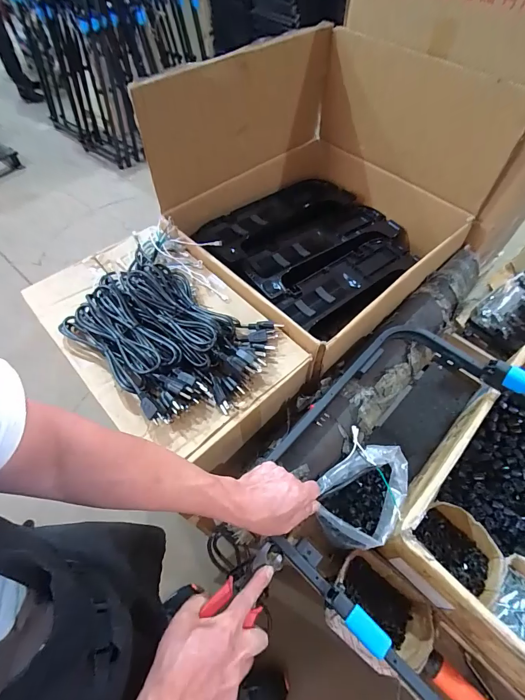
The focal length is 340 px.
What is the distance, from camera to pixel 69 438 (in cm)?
37.5

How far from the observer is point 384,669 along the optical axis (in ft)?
1.870

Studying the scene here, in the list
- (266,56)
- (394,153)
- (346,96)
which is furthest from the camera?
(394,153)

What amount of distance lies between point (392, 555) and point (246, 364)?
1.390 ft

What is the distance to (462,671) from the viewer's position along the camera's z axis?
23.54 inches

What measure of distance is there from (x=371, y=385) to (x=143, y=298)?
0.476 meters

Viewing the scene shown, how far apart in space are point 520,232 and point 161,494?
268.9 cm

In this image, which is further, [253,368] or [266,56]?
[266,56]

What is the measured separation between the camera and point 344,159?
1022 mm

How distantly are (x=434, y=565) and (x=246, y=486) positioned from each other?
0.310 metres

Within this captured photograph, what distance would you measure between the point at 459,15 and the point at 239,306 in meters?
0.685

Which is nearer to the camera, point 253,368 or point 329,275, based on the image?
point 253,368

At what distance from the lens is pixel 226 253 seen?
2.796ft

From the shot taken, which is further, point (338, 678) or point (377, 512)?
point (338, 678)

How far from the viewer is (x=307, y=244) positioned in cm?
95.6

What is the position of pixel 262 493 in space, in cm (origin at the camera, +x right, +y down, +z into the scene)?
(0.0, 20.6, 49.4)

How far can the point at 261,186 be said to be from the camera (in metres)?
1.061

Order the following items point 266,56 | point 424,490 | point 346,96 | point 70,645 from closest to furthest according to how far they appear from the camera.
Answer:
point 70,645 < point 424,490 < point 266,56 < point 346,96

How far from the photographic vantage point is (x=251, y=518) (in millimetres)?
472

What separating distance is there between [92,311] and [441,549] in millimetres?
819

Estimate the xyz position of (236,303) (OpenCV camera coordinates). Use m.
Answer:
(-0.055, -0.099, 0.737)

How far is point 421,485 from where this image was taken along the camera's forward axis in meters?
0.610

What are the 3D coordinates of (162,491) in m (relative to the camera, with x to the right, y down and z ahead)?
(-0.123, 0.175, 0.424)
